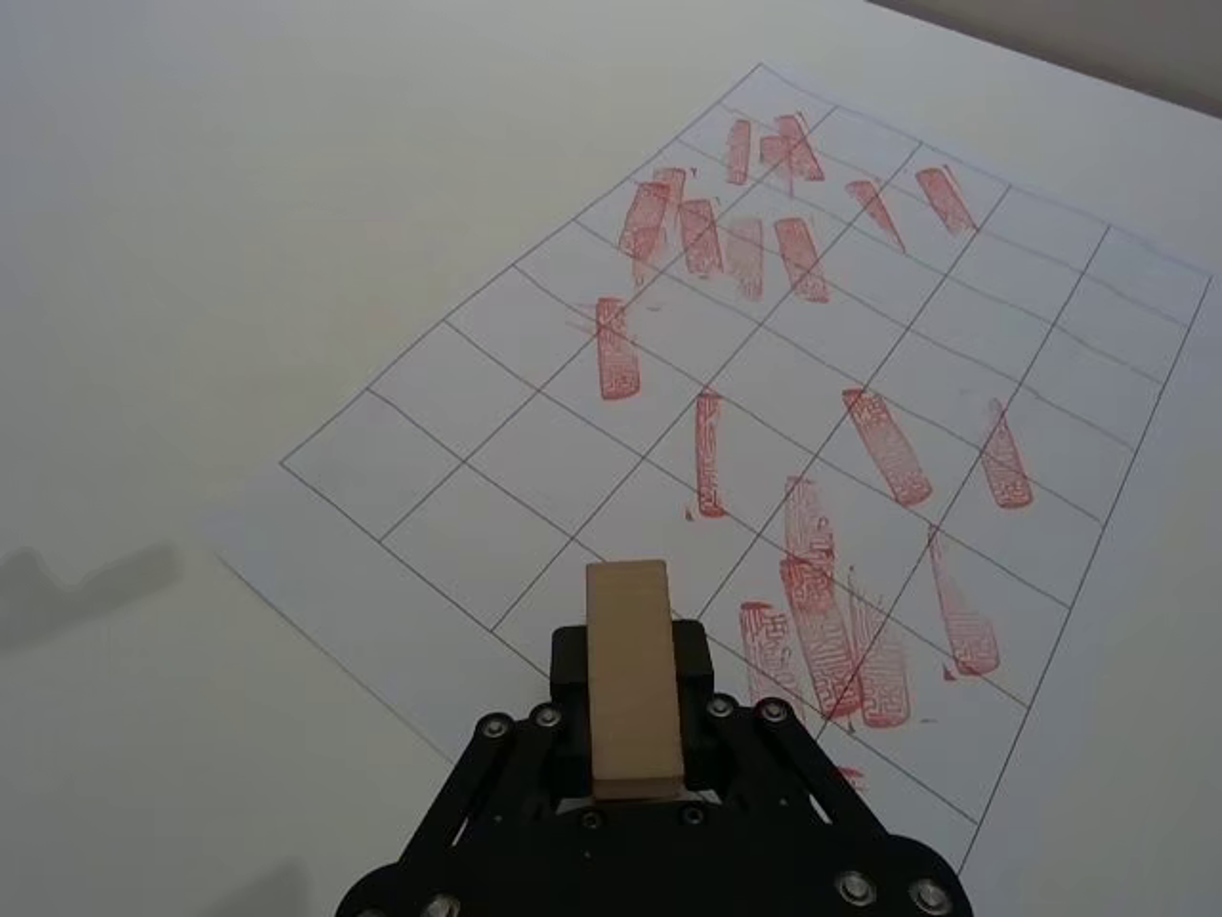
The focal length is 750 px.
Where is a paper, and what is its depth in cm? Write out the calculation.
Location: (821, 367)
Endpoints: (429, 330), (1066, 620)
Span in pixels = √((1066 - 429)² + (620 - 330)²) = 700 px
Real span ≈ 18.4 cm
Distance from the camera = focal length · real span / span in pixels = 750 · 18.4 / 700 = 19.7 cm
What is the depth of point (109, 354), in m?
0.211
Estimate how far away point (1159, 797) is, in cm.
16.3
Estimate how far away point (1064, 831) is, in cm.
15.8
